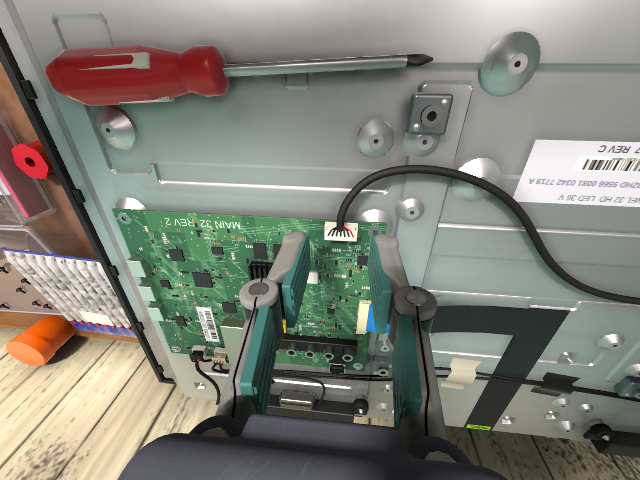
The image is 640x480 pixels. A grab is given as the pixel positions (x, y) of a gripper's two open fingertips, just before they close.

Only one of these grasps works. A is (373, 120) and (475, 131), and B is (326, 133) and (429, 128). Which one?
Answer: A

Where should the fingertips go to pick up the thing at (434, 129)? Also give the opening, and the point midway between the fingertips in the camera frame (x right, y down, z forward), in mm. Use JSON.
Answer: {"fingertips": [[385, 126], [464, 126]], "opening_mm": 42, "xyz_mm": [57, -62, 148]}

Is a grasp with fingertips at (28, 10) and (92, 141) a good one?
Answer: No

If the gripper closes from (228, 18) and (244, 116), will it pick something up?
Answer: Yes

